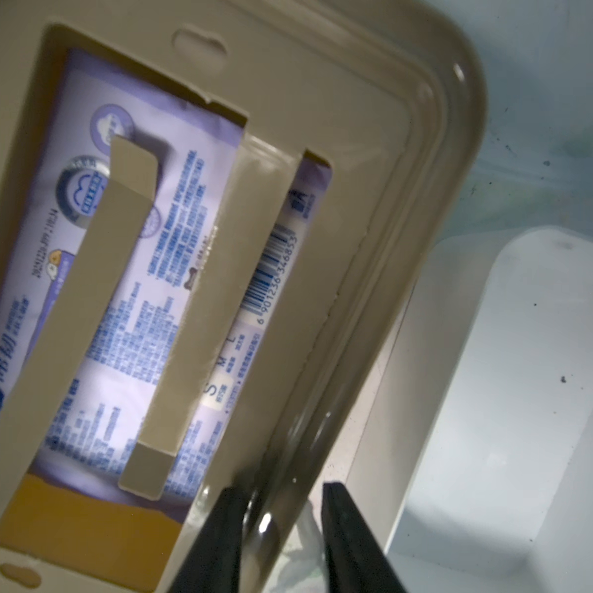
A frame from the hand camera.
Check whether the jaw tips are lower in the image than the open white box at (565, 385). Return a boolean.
True
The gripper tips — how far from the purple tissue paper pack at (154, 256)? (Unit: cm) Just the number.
7.3
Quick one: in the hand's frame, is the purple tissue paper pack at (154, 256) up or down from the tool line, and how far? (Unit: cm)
up: 5.6
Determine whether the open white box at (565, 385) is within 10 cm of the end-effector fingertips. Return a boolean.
False
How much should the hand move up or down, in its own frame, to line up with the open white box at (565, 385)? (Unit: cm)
down: 3.6
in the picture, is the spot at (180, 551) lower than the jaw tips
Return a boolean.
True
